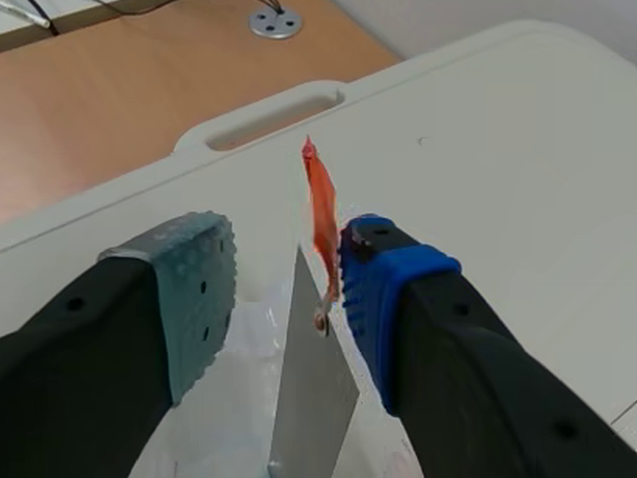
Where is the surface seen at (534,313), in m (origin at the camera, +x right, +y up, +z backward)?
(0.118, -0.041, -0.330)

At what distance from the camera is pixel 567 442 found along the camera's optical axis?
6.3 cm

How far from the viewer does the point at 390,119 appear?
41.5 cm

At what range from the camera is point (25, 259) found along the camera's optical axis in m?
0.333

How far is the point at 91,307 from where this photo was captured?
8.9 centimetres

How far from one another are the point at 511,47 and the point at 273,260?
0.276 meters

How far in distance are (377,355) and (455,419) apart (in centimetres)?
2.7

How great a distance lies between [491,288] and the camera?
0.338m

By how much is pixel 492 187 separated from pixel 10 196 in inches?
19.64

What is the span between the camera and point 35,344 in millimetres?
78

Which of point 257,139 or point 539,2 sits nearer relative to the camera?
point 257,139

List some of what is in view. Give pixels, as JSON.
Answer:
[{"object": "grey metal plate", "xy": [315, 428]}]

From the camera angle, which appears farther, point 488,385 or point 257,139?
point 257,139

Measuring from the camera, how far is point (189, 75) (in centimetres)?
77.0

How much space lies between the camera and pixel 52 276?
1.078 ft

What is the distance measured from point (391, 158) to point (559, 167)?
11.3 centimetres

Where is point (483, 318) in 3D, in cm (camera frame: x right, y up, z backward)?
(2.4, -1.1, -8.7)

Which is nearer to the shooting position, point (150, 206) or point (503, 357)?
point (503, 357)
